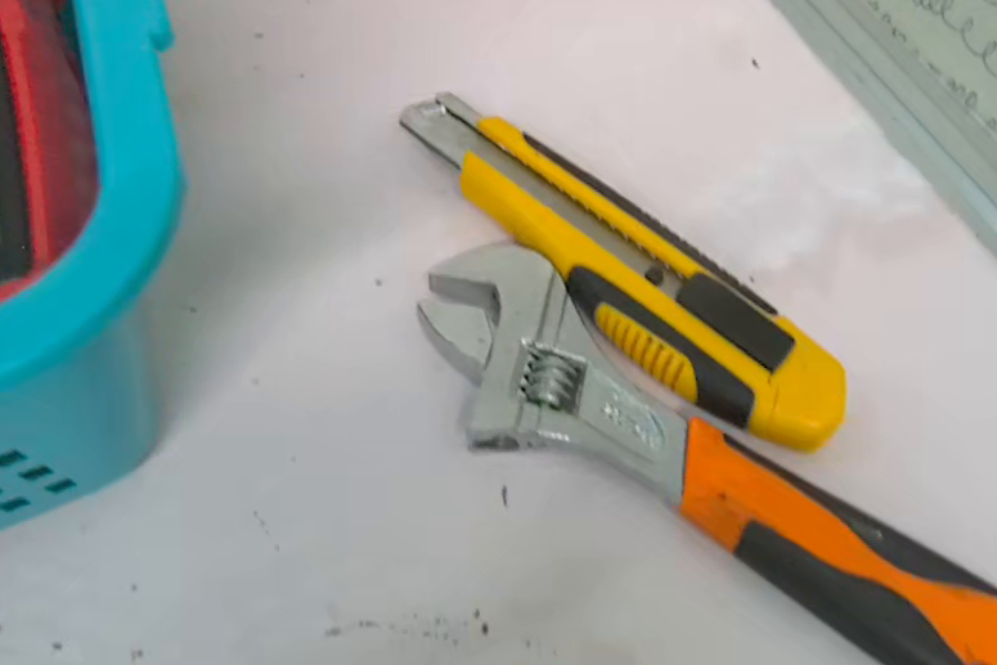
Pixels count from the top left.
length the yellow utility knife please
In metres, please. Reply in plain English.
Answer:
Physically, the yellow utility knife is about 0.160 m in length.
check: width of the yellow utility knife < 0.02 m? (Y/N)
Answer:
N
